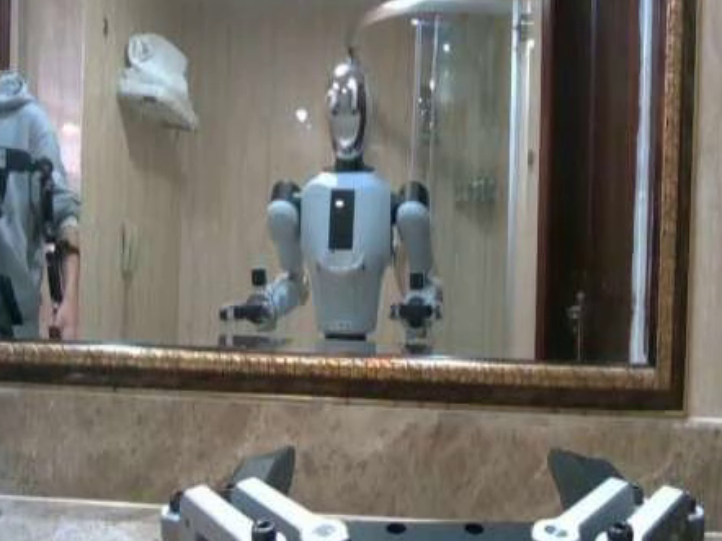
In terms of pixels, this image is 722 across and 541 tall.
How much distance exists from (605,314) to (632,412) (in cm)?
95.1

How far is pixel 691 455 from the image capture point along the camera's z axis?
2.391ft

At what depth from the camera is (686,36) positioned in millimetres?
729

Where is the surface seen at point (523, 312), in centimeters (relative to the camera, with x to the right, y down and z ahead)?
(64.5, 12.7, 206.6)

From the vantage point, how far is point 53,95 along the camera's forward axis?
2.37 metres

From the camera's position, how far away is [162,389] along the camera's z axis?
0.81m

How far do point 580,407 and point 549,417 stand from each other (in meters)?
0.05

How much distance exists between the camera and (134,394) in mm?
811

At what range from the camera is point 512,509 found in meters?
0.75

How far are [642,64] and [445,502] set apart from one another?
536 mm

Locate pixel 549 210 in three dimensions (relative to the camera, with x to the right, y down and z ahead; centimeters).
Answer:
(67.7, -16.1, 187.1)

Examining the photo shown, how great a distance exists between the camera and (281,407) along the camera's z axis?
788 millimetres

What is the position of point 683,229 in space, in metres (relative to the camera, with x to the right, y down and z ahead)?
(0.461, -0.044, 0.731)

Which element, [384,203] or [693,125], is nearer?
[693,125]

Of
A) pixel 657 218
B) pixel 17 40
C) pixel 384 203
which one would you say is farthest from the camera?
pixel 17 40

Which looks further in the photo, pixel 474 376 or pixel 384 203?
pixel 384 203

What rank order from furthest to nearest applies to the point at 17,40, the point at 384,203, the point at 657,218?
1. the point at 17,40
2. the point at 384,203
3. the point at 657,218

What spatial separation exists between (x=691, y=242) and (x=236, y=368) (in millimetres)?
674

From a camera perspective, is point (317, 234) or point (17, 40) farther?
point (17, 40)

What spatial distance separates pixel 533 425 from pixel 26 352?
0.75 meters

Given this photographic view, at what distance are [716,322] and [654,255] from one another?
0.12 meters

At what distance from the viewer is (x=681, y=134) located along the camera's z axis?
727 millimetres

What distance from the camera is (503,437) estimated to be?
2.479 feet
